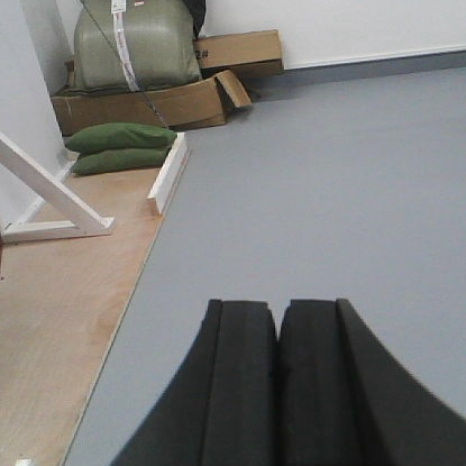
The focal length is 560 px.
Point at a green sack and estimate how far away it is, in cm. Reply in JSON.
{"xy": [102, 137], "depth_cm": 245.5}
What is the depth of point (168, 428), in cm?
9.3
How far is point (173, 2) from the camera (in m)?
2.863
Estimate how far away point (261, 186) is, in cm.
223.6
